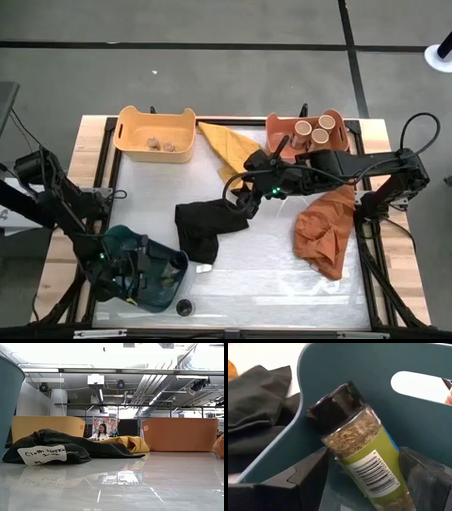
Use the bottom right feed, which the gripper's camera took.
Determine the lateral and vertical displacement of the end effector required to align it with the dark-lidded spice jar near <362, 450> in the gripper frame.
0.3 centimeters to the left; 0.9 centimeters up
